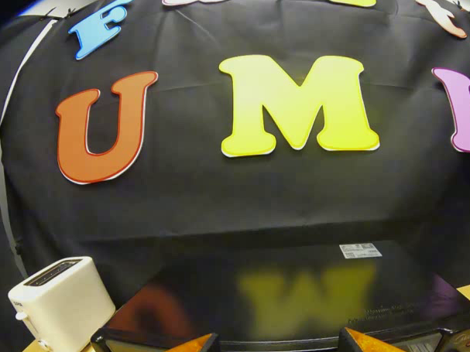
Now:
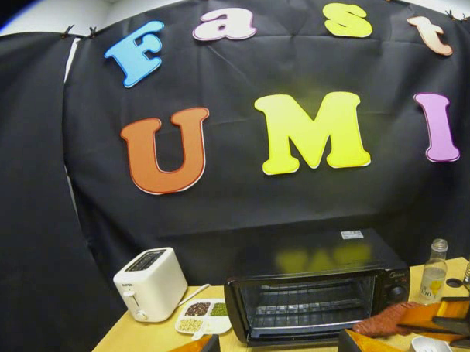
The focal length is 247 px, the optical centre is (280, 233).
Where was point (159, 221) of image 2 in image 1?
[83, 221]
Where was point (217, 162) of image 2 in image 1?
[160, 139]
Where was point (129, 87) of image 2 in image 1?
[80, 59]
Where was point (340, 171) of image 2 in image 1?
[336, 156]
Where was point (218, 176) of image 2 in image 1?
[160, 158]
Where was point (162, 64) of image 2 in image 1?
[121, 32]
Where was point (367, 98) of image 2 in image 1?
[372, 67]
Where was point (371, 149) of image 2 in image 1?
[380, 129]
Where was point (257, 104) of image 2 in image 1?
[223, 66]
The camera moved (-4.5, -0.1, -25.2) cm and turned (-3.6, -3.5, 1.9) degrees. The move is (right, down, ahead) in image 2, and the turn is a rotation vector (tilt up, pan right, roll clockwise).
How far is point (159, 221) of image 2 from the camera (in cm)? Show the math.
In image 1: (83, 221)
Lens distortion: too large to triangulate
Estimated depth ≈ 71.0 cm
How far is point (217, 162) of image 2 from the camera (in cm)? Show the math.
In image 1: (160, 139)
Lens distortion: too large to triangulate
Estimated depth ≈ 69.3 cm
